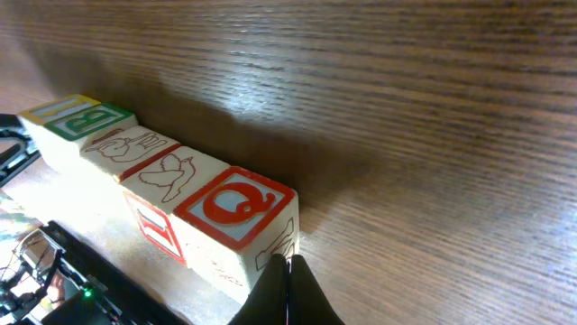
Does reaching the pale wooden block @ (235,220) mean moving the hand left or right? Left, no doubt.
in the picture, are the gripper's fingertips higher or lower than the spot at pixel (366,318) The gripper's fingertips are higher in the picture.
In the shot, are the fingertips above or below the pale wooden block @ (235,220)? In the shot, the fingertips are below the pale wooden block @ (235,220).
